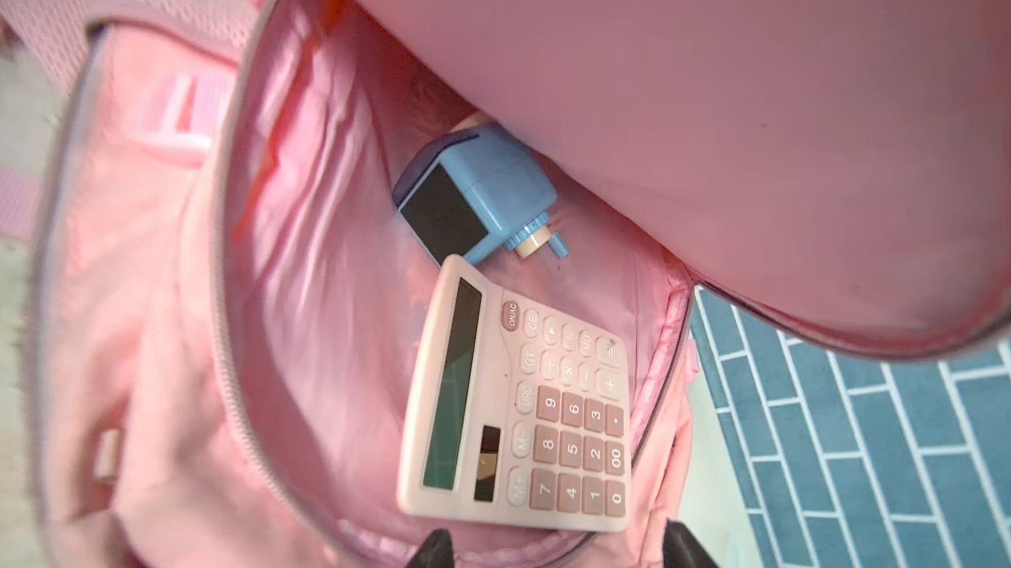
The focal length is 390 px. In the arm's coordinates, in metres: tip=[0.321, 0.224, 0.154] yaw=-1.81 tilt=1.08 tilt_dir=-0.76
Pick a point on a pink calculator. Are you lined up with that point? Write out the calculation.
Pink calculator: pixel (518, 411)
Spot straight below the gripper: (398, 529)
Gap right in the image ≈ 0.042 m
Gap up in the image ≈ 0.045 m
Image right, in the arm's axes = (cos(yaw), sin(yaw)) = (cos(-1.81), sin(-1.81)) = (-0.237, -0.972)
Image up, in the arm's axes = (-sin(yaw), cos(yaw)) = (0.972, -0.237)
Move = gap right × image right + gap up × image up = 0.042 × (-0.237, -0.972) + 0.045 × (0.972, -0.237) = (0.034, -0.051) m
New position = tip + move = (0.321, 0.224) + (0.034, -0.051) = (0.355, 0.173) m
Length of the move = √(0.034² + (-0.051)²) = 0.061 m
Lined up (within 0.02 m)? 0.061 ≥ 0.02, so no
